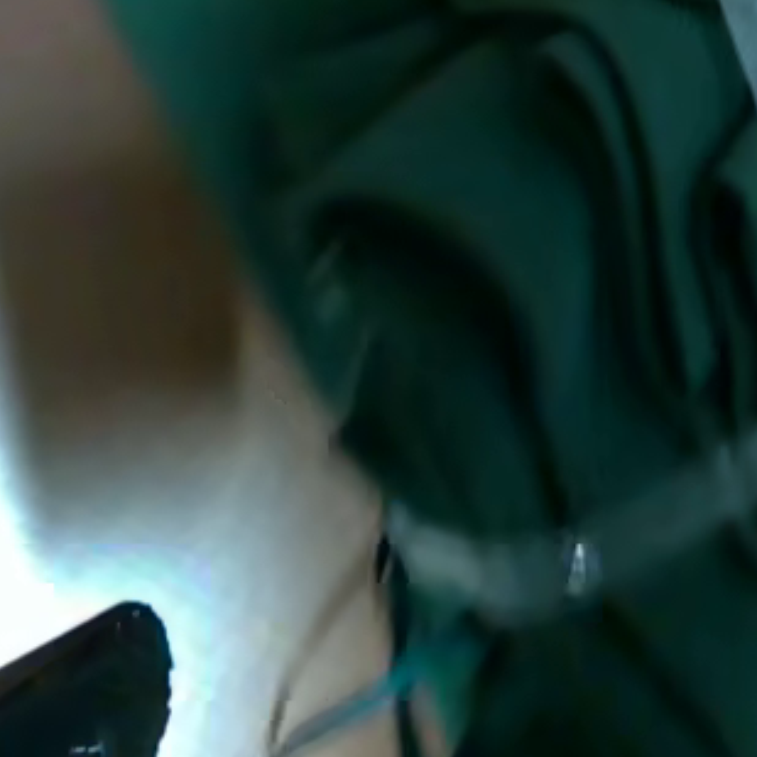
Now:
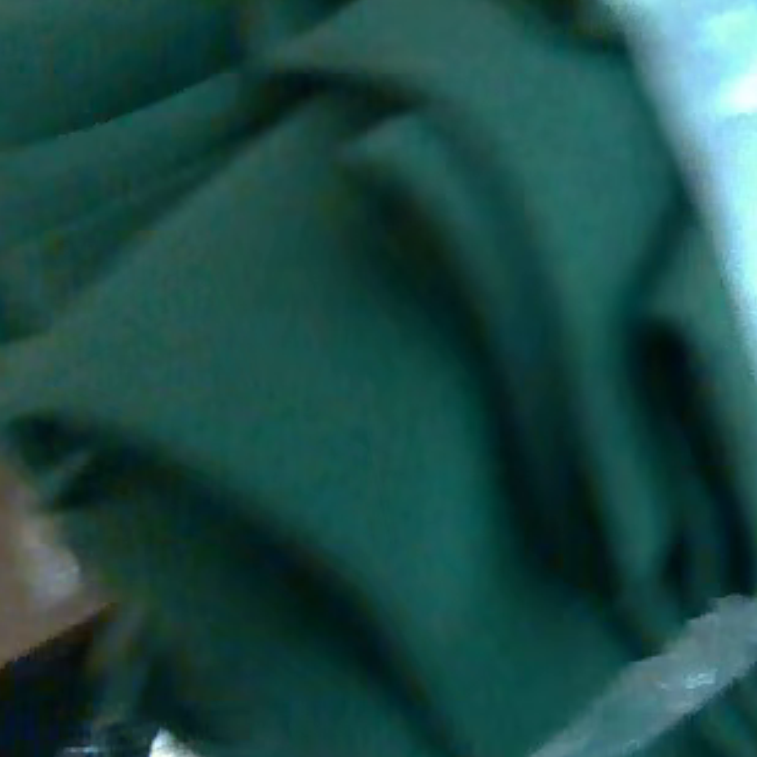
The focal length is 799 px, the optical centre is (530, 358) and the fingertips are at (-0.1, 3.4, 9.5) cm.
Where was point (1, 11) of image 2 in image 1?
out of view
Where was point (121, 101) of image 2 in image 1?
[362, 32]
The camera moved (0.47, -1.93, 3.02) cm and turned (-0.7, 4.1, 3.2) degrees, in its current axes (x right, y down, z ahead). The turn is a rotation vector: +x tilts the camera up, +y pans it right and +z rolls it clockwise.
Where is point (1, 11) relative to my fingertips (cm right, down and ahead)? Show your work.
Match in image 1: out of view, so can't triangulate
Depth by eye: about 7.9 cm
Right of the camera = (x - centre x) * depth / focal length = (1 - 530) * 7.9 / 799 = -5.2 cm
Down from the camera = (y - centre y) * depth / focal length = (11 - 358) * 7.9 / 799 = -3.4 cm
From the fingertips = (right, down, depth) - fingertips = (-5.2, -3.4, 7.9) - (-0.1, 3.4, 9.5) = (-5.1, -6.8, -1.6) cm
Would closing now pinch that exact spot? no
